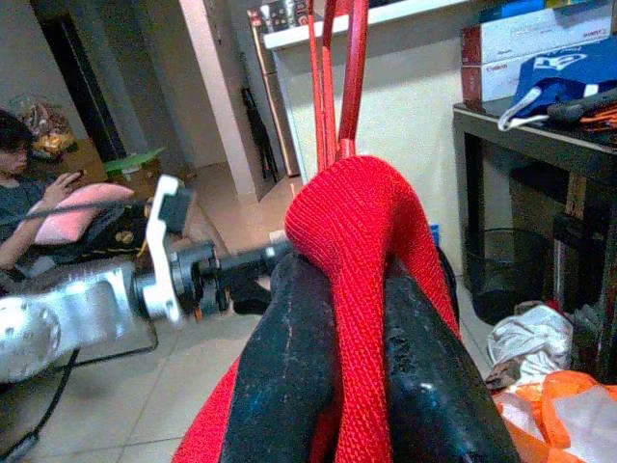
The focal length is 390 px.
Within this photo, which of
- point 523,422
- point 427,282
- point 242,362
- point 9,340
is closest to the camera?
point 242,362

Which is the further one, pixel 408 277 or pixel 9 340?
pixel 9 340

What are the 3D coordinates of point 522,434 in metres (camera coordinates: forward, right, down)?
(0.658, 0.365, 0.353)

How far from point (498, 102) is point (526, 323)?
0.606 metres

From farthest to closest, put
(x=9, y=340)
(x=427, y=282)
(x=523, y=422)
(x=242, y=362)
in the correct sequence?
(x=523, y=422) → (x=9, y=340) → (x=427, y=282) → (x=242, y=362)

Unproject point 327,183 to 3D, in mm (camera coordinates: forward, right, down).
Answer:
(75, 4, -8)

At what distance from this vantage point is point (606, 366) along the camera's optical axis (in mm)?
782

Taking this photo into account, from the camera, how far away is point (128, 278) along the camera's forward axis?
1.022 feet

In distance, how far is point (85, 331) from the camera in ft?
0.979

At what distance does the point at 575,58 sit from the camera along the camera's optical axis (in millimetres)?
817

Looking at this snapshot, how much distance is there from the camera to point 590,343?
80.5 cm

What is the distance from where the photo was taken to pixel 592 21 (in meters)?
1.022

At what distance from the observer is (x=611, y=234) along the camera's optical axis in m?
0.683

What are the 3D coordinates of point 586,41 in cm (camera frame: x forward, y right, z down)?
(104.3, 75.2, -50.0)

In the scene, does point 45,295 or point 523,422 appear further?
point 523,422

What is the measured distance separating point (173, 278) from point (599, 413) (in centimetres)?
75.6

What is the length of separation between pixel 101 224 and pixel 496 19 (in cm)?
146.3

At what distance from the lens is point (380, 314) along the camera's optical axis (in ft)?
0.205

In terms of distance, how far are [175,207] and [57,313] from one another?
11.8 centimetres

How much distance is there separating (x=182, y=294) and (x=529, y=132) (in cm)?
83.5

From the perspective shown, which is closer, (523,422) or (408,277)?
(408,277)

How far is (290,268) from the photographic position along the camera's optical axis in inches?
2.99

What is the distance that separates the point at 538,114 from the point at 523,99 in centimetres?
5.0
